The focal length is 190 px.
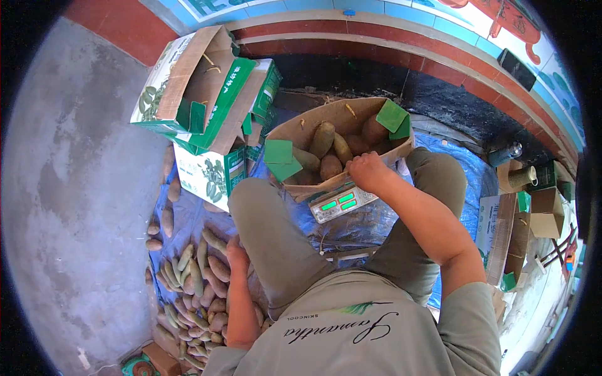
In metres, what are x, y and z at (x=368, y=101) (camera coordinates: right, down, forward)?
(0.188, -0.247, 0.438)

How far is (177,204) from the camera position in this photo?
947mm

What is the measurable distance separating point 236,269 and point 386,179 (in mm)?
403

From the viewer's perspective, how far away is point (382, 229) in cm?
70.4

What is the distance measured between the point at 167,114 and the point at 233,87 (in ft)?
0.788

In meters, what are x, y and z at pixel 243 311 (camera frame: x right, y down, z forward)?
(-0.123, 0.271, 0.382)

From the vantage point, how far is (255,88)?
60.4cm

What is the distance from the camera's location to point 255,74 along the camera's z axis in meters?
0.607

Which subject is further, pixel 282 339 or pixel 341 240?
pixel 341 240

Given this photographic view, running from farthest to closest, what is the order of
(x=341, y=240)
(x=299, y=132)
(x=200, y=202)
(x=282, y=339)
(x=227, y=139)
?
(x=200, y=202) → (x=341, y=240) → (x=227, y=139) → (x=299, y=132) → (x=282, y=339)

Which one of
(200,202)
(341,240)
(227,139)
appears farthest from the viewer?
(200,202)

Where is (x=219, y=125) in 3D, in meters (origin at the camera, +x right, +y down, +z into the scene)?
(-0.234, -0.210, 0.527)

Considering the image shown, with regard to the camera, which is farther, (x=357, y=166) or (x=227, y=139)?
(x=227, y=139)

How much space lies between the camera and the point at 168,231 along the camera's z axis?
905mm

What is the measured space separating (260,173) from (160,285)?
0.988 meters

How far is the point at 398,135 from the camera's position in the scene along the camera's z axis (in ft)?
1.435

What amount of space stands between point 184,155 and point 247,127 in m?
0.320

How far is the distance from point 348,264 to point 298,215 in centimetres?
28.6

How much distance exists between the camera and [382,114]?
0.429 metres

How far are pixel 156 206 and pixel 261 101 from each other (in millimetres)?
911

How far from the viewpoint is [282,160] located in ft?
1.560

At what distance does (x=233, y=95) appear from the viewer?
527 millimetres

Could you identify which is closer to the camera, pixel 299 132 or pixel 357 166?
pixel 357 166
